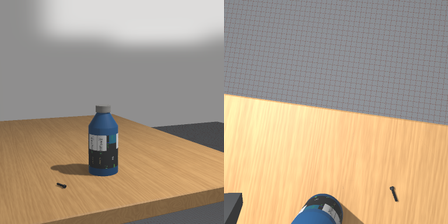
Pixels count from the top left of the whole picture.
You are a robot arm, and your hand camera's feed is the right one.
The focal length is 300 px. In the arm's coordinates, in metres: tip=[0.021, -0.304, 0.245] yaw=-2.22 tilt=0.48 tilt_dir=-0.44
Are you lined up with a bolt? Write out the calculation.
Bolt: at (393, 193)
Where the gripper would land: (360, 145)
Offset right in the picture: about 0.047 m
Offset up in the picture: about -0.066 m
Picture right, in the arm's axes = (cos(yaw), sin(yaw)) = (cos(-2.22), sin(-2.22)) = (-0.605, -0.797)
Picture up, in the arm's axes = (-sin(yaw), cos(yaw)) = (0.797, -0.605)
Move = offset right * picture right + offset up * picture up = 0.047 * (-0.605, -0.797) + (-0.066) * (0.797, -0.605) = (-0.081, 0.002) m
Goal = tip + move = (0.021, -0.304) + (-0.081, 0.002) = (-0.060, -0.302) m
Length of the move = sqrt((-0.081)^2 + 0.002^2) = 0.081 m
Lined up (within 0.02 m)? 0.081 >= 0.02, so no
